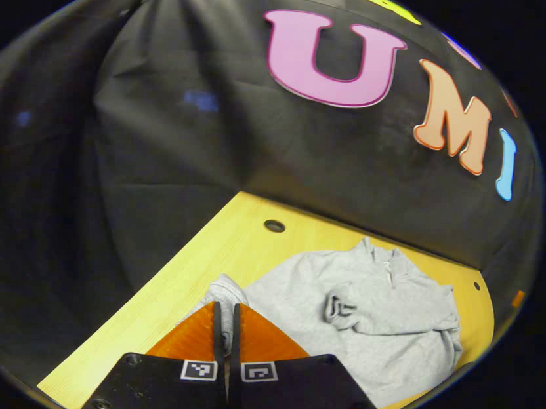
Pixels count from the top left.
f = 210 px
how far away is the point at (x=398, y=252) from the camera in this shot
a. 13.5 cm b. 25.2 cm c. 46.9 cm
c. 46.9 cm
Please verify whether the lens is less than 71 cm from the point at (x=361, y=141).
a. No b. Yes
b. Yes
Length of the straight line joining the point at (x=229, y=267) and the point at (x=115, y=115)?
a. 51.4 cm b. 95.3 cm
a. 51.4 cm
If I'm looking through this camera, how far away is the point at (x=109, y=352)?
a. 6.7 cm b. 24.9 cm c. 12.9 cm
c. 12.9 cm
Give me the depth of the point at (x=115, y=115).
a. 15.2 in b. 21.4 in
a. 15.2 in
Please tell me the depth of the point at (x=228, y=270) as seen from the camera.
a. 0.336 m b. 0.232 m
a. 0.336 m
